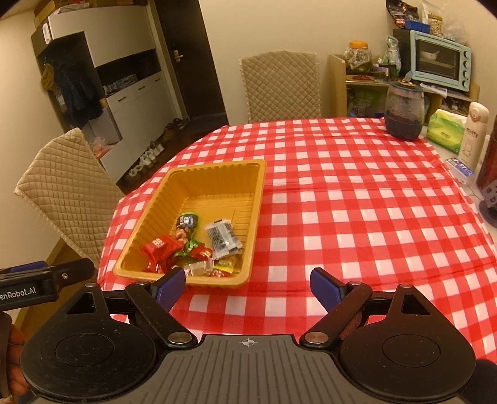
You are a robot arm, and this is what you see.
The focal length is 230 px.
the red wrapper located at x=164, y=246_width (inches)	1.4
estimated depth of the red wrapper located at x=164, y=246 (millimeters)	348
